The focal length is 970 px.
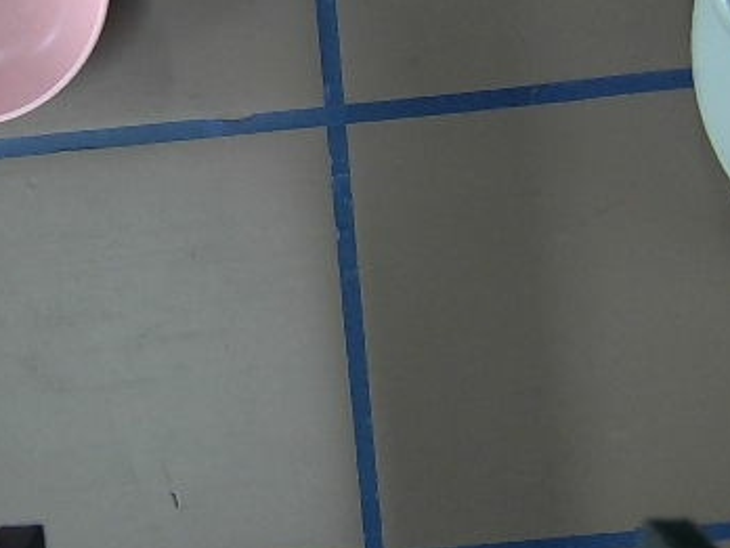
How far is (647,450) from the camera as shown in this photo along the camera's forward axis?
0.531 meters

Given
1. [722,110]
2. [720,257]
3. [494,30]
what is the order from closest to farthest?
1. [722,110]
2. [494,30]
3. [720,257]

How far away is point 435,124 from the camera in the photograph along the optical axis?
48.7 cm

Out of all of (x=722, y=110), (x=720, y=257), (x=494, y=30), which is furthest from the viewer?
(x=720, y=257)

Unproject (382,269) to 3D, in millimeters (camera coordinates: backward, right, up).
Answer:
(-501, 9, 2)

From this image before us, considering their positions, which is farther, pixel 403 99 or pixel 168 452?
pixel 168 452

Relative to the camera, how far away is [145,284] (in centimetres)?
49.4

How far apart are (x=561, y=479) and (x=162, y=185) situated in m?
0.258

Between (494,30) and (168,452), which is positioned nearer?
(494,30)

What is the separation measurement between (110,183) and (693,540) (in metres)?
0.388

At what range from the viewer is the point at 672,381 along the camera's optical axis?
0.524 m

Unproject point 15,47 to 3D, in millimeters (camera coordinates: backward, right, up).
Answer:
(-455, -171, 111)

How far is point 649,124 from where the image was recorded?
1.622 ft

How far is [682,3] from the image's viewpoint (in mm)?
483

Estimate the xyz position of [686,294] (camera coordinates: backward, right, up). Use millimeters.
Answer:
(-514, 162, -10)

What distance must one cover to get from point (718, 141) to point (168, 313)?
27.9 cm

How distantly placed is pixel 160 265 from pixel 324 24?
0.148 meters

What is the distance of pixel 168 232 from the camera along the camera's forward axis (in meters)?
0.489

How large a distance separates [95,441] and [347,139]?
0.207 m

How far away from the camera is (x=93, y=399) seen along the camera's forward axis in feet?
1.659

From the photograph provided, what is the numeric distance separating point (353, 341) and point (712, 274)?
7.25 inches

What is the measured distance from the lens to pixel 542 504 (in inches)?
21.03
